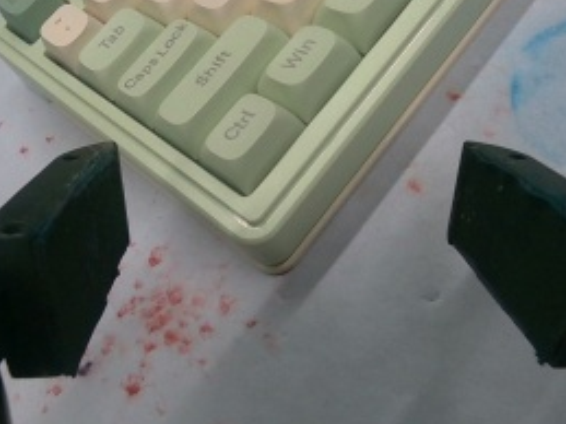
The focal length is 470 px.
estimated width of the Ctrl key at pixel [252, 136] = 2.2 centimetres.
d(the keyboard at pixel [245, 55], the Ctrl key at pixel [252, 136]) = 2.5 centimetres.
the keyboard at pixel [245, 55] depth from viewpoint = 12.1 centimetres.
